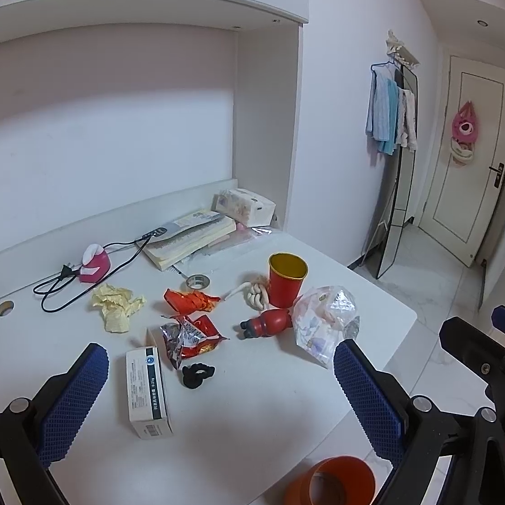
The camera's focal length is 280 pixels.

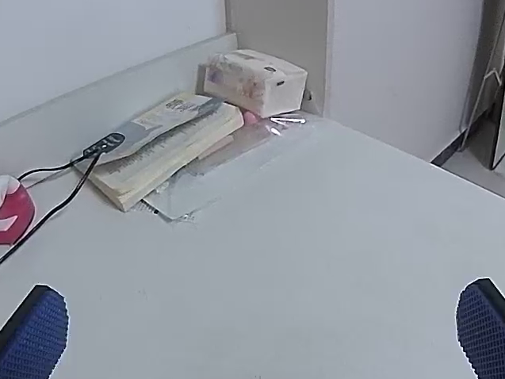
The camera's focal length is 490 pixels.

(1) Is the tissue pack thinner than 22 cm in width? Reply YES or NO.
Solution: YES
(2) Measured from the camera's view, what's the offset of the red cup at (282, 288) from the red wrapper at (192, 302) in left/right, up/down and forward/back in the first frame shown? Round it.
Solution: 15 cm right, 2 cm up, 1 cm forward
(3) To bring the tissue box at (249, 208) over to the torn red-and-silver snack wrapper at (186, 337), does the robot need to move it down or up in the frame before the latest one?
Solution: down
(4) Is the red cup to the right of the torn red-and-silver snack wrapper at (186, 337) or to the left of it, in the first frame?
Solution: right
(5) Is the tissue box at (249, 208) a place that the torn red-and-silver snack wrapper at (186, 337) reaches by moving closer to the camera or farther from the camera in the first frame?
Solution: farther
